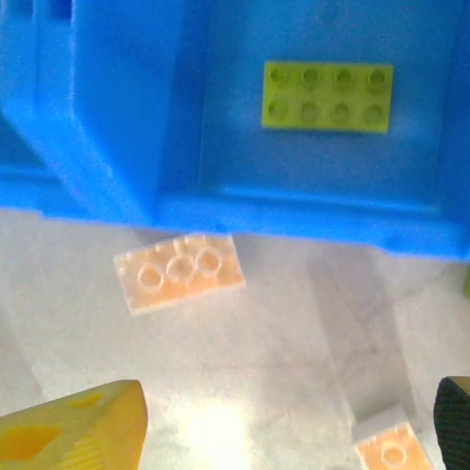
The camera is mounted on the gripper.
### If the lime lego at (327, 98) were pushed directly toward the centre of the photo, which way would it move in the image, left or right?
left

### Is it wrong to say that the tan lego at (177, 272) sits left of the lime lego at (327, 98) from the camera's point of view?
no

